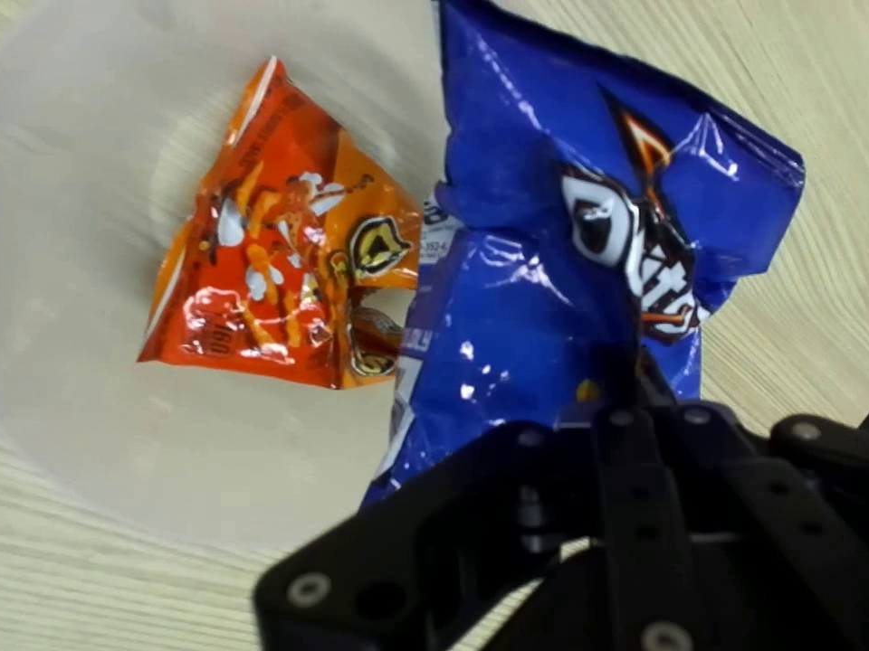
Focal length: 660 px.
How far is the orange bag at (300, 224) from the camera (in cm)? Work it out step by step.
True size: about 10.1 cm
Endpoints: (259, 375), (331, 117)
Size in pixels = sqrt((331 - 259)^2 + (375 - 117)^2) = 268 px
Depth = focal length * true size / size in pixels = 660 * 10.1 / 268 = 24.9 cm
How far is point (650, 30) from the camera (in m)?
0.323
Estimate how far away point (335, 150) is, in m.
0.238
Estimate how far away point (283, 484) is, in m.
0.327
